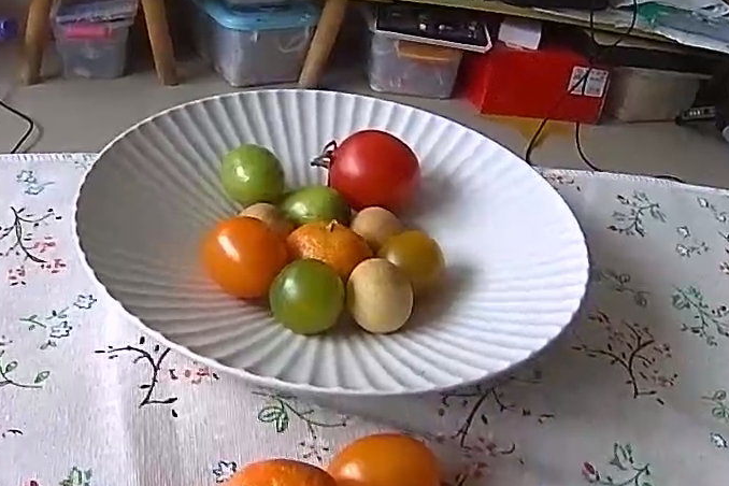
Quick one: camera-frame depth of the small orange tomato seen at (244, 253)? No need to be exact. 299 mm
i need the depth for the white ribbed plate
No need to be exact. 332 mm
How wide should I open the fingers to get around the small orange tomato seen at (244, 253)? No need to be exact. 31 mm
